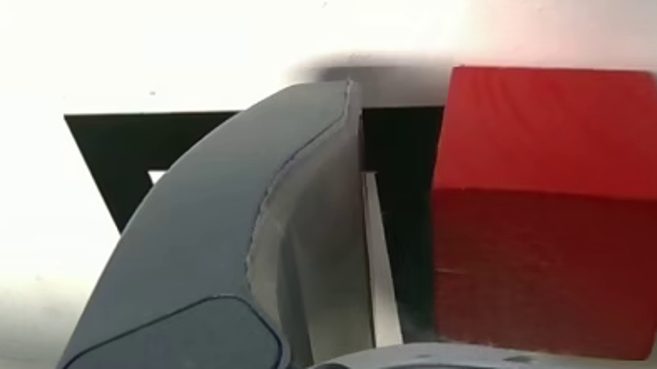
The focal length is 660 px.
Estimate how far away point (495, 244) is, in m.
0.11
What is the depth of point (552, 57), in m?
0.13
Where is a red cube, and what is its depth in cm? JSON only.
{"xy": [564, 196], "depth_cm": 10.1}
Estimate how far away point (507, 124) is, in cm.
11.6
